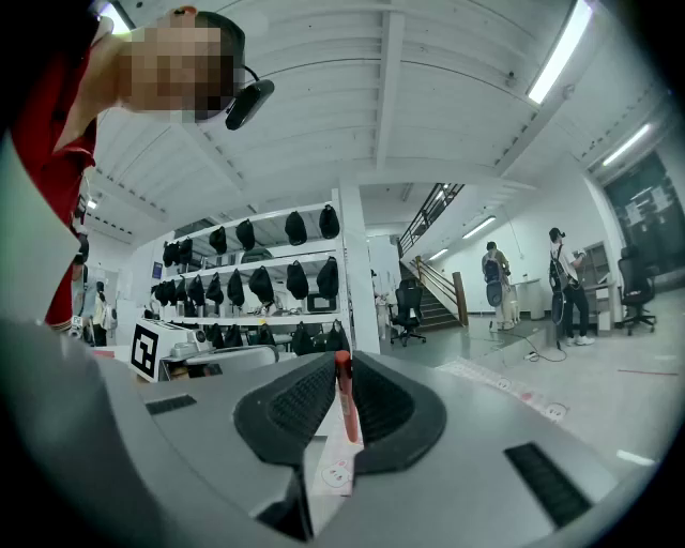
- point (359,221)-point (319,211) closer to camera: Point (319,211).
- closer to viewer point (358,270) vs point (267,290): Point (267,290).
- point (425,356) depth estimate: 2.0 m.
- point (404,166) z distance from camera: 1.9 m.
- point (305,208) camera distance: 1.2 m.
